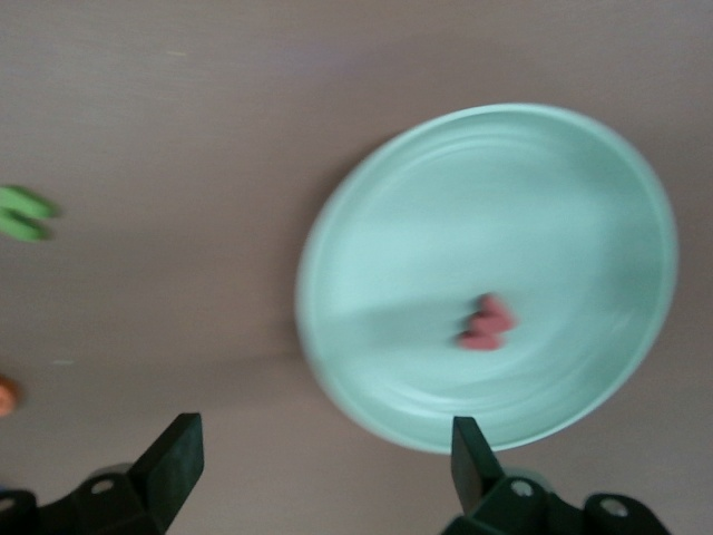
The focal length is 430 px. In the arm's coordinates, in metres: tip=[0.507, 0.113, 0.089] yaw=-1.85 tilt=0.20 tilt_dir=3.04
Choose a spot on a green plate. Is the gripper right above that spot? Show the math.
Green plate: at (524, 203)
Going straight down, the gripper lands at: (332, 332)
Error right in the picture: about 0.105 m
Error up in the picture: about 0.069 m
Picture right, in the arm's axes = (cos(yaw), sin(yaw)) = (cos(-1.85), sin(-1.85)) = (-0.276, -0.961)
Picture up, in the arm's axes = (-sin(yaw), cos(yaw)) = (0.961, -0.276)
Move = error right * picture right + error up * picture up = 0.105 * (-0.276, -0.961) + 0.069 * (0.961, -0.276) = (0.037, -0.120) m
Target = tip + move = (0.507, 0.113) + (0.037, -0.120) = (0.544, -0.007) m
Length of the move = sqrt(0.037^2 + (-0.120)^2) = 0.126 m
Lined up (within 0.02 m)? 0.126 >= 0.02, so no
